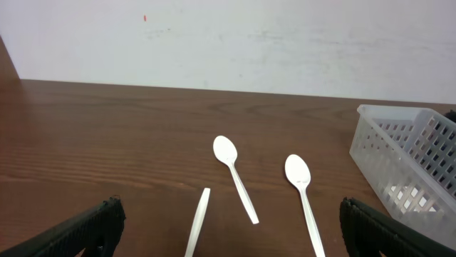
[request] Which side of the image centre is crowded by the white basket at (395, 154), left or right?
[reply] right
[request] If I push the white basket at (395, 154) from its right side, will it move away from the centre or toward the centre of the photo?
[reply] toward the centre
